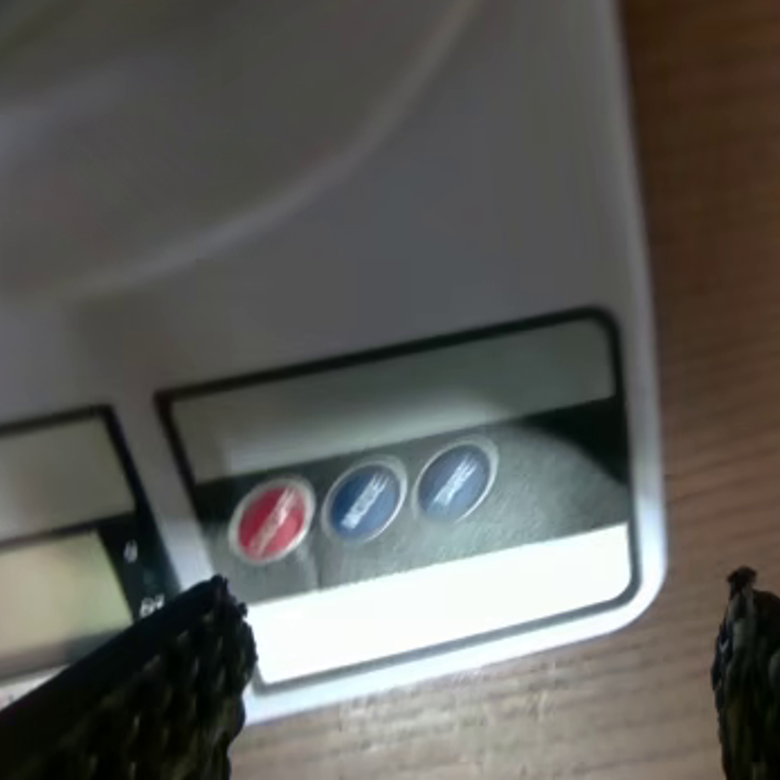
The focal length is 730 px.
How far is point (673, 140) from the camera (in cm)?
12.8
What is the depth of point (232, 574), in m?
0.113
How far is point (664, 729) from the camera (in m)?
0.154
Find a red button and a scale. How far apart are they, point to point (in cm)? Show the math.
Red button: pixel (270, 522), depth ≈ 11.2 cm
Scale: pixel (210, 320), depth ≈ 10.0 cm
Gap across the image ≈ 3.0 cm
Depth gap = 11.2 - 10.0 = 1.2 cm
Straight-line distance = sqrt(gap across the image^2 + depth gap^2) = sqrt(3.0^2 + 1.2^2) = 3.2 cm
